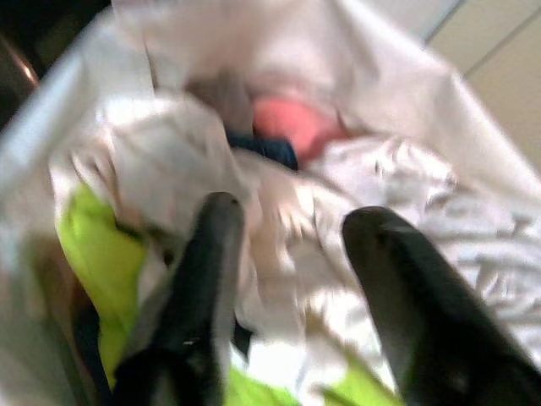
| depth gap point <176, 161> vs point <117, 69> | 2.5 centimetres |
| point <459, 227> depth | 24.2 centimetres |
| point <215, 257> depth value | 6.8 centimetres |
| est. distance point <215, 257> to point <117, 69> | 13.9 centimetres |
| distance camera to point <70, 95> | 15.7 centimetres |
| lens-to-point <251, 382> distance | 15.7 centimetres |
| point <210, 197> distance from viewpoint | 10.3 centimetres |
